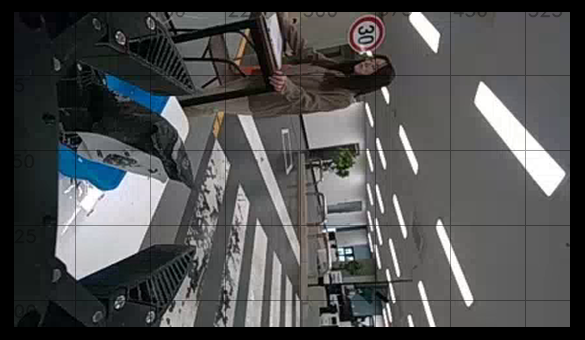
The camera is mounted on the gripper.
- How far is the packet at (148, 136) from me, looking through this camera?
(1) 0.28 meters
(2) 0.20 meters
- 2
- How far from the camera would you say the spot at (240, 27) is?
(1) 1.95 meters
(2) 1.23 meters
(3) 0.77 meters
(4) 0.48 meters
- 2
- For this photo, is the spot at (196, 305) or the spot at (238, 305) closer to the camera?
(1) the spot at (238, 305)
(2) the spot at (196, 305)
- 2
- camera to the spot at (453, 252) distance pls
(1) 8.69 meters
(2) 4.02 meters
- 2
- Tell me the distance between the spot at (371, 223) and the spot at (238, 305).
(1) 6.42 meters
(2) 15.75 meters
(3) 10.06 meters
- 1
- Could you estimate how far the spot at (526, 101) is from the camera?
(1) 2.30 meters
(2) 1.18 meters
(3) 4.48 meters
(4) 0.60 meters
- 1
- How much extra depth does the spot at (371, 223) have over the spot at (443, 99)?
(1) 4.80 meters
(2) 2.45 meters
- 1
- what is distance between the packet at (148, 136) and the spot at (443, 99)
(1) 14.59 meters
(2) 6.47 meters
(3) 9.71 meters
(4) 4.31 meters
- 4
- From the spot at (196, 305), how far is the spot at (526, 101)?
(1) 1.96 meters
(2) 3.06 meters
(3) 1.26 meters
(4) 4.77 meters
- 2
